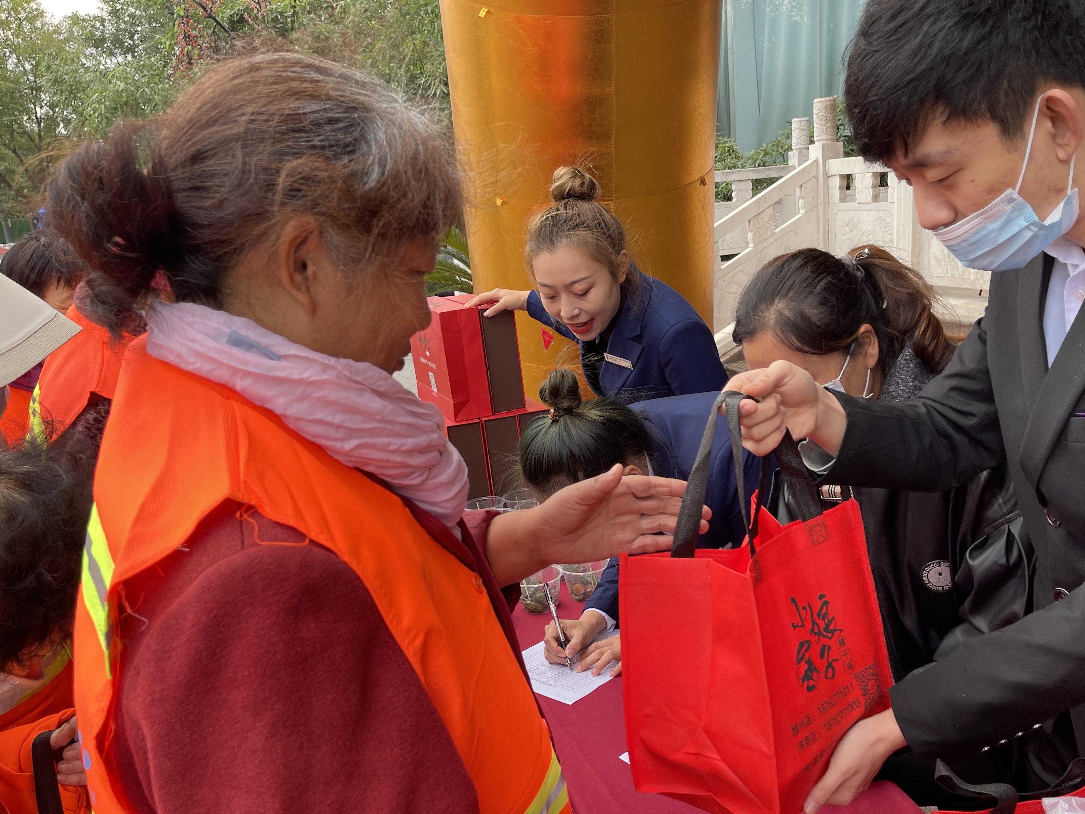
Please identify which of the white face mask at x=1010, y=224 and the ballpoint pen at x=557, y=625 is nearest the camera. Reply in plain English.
Should be the white face mask.

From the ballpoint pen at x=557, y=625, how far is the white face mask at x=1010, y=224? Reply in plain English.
Somewhere around 0.846 m.

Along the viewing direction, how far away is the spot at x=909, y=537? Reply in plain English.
It's about 1.685 m away.

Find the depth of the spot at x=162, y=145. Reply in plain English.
I'd estimate 0.817 m.

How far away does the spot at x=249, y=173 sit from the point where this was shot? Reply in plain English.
Looks like 0.799 m.

